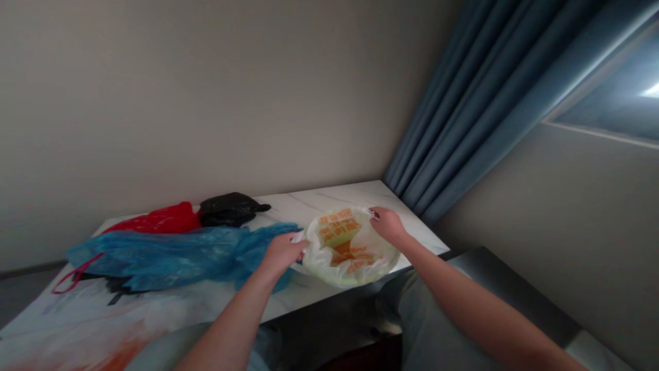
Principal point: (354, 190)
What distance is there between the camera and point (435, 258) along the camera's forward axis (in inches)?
13.52

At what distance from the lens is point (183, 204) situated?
61.1 cm

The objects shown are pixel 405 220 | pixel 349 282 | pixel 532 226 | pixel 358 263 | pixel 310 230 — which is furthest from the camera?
pixel 405 220

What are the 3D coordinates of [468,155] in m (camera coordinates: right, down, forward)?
(0.375, -0.151, 0.533)

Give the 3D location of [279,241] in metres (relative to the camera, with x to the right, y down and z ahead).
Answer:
(-0.167, 0.152, 0.363)

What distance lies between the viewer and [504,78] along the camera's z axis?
38.6cm

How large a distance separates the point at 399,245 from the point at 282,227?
454 mm

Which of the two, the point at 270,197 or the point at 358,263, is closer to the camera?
the point at 358,263

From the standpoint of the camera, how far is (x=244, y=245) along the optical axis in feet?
1.880

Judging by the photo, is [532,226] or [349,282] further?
[532,226]

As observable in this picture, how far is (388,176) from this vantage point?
96.5 centimetres

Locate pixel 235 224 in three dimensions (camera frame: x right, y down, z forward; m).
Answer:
(-0.435, 0.166, 0.593)

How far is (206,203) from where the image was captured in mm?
581

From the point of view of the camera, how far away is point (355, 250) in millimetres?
473

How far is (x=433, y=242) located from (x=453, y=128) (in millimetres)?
596

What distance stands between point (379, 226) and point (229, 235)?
47.3cm

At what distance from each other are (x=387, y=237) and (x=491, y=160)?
0.442 metres

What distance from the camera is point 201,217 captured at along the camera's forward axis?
55.8 centimetres

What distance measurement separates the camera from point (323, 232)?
20.61 inches

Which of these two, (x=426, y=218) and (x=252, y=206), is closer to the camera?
(x=252, y=206)

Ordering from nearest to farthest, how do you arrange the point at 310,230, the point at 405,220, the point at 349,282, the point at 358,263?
1. the point at 349,282
2. the point at 358,263
3. the point at 310,230
4. the point at 405,220

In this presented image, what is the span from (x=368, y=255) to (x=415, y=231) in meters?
0.377

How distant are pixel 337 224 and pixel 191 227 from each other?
478 millimetres
